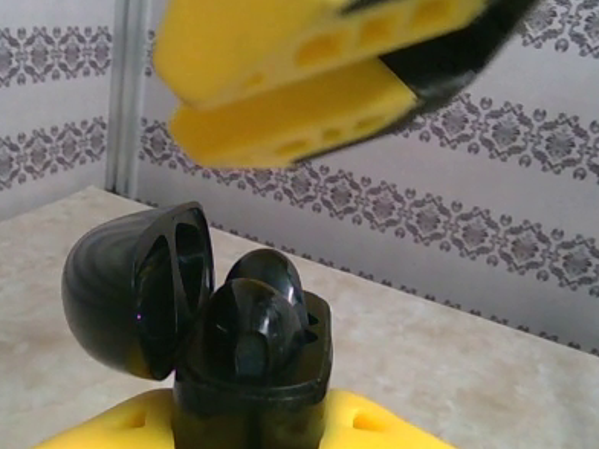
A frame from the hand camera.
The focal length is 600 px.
The spot at <228, 234> farther than the black charging case at <248, 399> by (millimetres)? about 749 mm
The spot at <407, 153> farther than the spot at <255, 19> by (millimetres)? about 676 mm
The spot at <31, 344> farther than the lid at <133, 297> by (millimetres)? about 450 mm
The spot at <586, 43> farther than the spot at <121, 300> by (millimetres)? about 599 mm
Depth to the spot at <381, 261>, please. (in millimetres) about 836 mm
